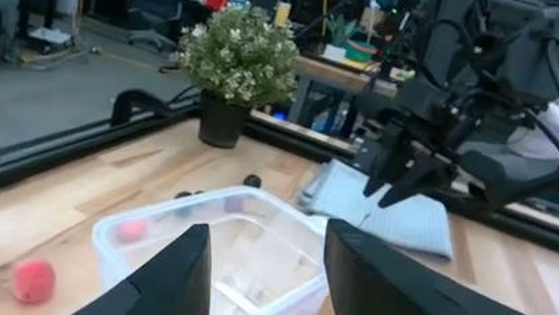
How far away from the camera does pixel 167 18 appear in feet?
16.90

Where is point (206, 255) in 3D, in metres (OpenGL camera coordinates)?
(-0.015, -0.021, -0.091)

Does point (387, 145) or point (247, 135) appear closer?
point (387, 145)

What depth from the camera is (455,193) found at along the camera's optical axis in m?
0.76

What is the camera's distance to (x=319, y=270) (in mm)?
355

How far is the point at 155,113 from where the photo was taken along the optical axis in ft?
2.33

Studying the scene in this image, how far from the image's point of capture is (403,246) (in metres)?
0.56

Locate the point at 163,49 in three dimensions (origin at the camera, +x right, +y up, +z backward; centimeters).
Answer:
(-142.4, 131.6, -524.6)

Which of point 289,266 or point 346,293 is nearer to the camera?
point 346,293

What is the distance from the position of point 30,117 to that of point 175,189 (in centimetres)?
255.1

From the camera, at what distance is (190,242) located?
0.09m

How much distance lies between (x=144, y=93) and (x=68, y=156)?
22.9cm

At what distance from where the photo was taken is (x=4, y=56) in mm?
3402

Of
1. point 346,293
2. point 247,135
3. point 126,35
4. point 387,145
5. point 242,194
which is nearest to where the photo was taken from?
point 346,293

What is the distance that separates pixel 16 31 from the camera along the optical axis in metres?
3.71

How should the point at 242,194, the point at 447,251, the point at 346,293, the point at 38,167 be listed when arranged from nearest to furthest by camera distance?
the point at 346,293 → the point at 242,194 → the point at 38,167 → the point at 447,251

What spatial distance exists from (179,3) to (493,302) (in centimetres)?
531.1

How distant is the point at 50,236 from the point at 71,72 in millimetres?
3845

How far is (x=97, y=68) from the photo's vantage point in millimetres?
4068

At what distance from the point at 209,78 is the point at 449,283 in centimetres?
56.5

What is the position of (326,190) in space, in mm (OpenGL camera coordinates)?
(64, -47, -636)

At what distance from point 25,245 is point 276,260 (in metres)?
0.22

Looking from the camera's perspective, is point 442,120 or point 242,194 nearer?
point 242,194
